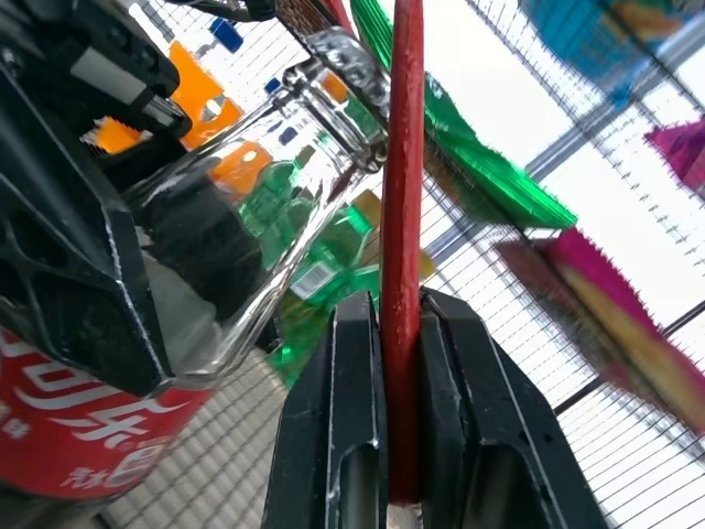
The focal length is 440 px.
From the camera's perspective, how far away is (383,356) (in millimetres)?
71

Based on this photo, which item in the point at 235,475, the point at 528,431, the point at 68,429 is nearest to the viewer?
the point at 528,431

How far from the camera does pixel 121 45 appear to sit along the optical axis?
0.096 m

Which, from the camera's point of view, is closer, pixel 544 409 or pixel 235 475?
pixel 544 409

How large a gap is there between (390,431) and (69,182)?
6.5cm

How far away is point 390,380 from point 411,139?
0.041 metres

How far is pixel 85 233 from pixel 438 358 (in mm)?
59

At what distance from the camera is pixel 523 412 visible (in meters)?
0.061

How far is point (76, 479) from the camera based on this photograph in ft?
0.328

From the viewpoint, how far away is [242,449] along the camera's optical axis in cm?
27.4

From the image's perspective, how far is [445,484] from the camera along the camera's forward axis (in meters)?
0.061

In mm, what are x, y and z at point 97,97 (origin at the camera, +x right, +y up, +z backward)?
(-60, 39, -101)

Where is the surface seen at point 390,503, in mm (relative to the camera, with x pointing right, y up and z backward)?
(6, -38, -67)

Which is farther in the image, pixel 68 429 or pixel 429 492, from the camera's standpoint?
pixel 68 429

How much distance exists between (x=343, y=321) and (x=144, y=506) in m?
0.180

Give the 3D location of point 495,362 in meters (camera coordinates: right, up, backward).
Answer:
(0.022, -0.016, -0.067)

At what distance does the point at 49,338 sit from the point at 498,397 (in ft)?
0.238

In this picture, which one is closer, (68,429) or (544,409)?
(544,409)

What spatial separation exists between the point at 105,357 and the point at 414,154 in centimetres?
6.3

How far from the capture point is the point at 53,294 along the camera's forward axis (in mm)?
70

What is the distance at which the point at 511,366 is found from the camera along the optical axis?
0.220 feet

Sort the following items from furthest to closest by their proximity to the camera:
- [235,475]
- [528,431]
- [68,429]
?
1. [235,475]
2. [68,429]
3. [528,431]

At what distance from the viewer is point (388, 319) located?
0.072m
